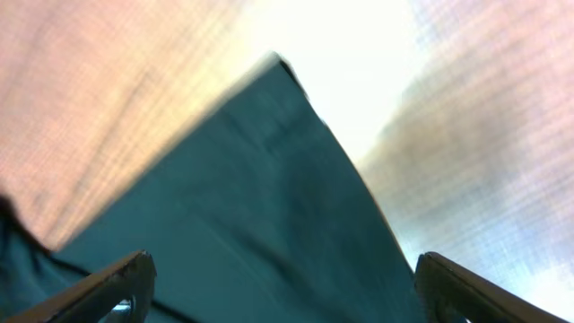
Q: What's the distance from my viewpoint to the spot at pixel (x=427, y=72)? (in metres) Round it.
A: 0.16 metres.
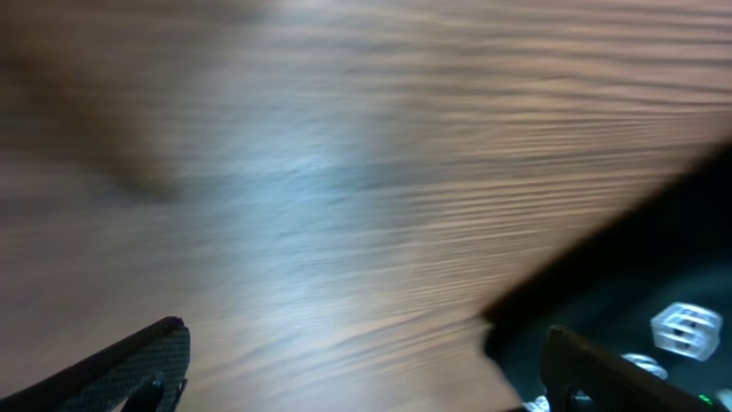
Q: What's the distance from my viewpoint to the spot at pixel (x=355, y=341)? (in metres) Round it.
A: 0.19 metres.
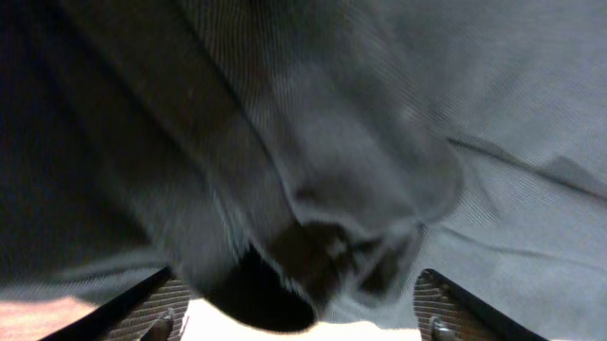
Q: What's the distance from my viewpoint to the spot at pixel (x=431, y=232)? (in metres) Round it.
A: 0.14 metres.
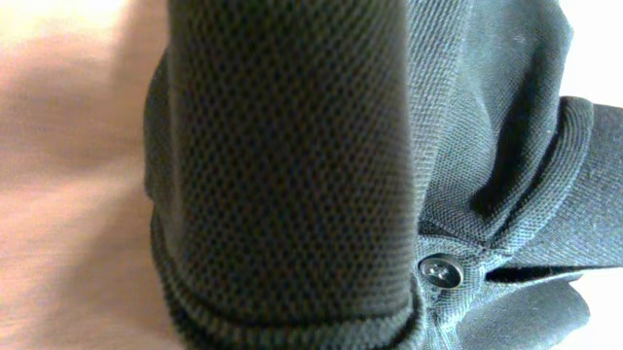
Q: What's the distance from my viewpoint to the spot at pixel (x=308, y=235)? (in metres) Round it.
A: 0.06 metres.
